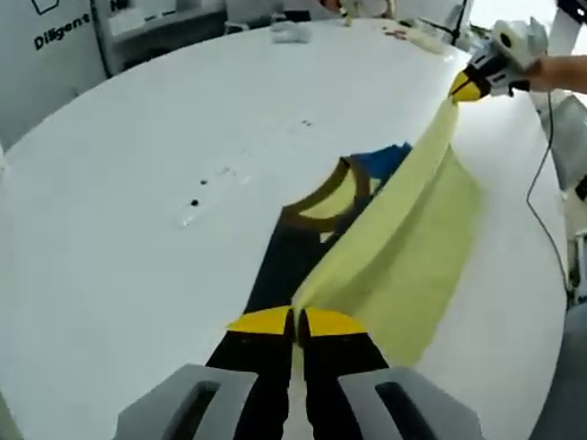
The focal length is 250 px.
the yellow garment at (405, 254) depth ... 267 millimeters
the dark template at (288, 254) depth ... 260 millimeters
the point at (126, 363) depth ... 178 millimeters
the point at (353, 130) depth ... 399 millimeters
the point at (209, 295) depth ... 233 millimeters
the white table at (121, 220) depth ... 267 millimeters
